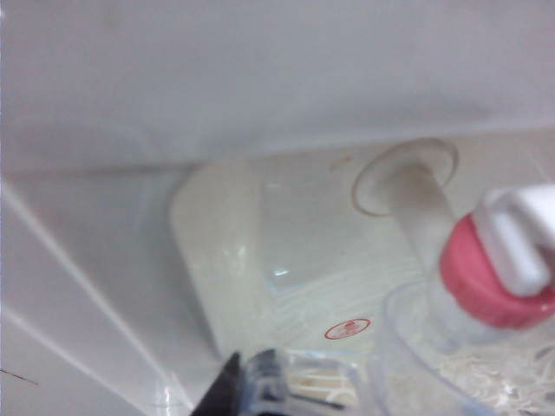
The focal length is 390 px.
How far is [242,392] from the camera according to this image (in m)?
0.082

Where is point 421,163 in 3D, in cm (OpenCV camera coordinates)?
(4.2, -1.4, 12.3)

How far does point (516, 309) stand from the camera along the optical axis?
75 millimetres

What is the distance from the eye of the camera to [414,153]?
0.120 metres

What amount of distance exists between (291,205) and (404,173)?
0.038 m

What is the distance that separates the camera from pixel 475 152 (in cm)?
12.6

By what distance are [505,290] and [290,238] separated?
7.8 cm

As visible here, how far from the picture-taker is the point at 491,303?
0.252 feet

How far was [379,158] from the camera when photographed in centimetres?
11.9

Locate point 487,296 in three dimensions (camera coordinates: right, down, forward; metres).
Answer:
(0.039, 0.017, 0.077)

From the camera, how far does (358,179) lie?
4.87 inches

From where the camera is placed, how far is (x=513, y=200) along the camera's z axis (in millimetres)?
69

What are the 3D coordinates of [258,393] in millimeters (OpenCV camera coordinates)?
(-5, 38, 82)

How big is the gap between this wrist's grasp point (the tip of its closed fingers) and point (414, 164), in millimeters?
77

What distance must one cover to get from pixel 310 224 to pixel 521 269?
7.6 cm

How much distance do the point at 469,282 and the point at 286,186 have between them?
0.210 feet

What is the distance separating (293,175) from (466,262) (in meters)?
0.059

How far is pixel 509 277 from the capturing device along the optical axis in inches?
2.84
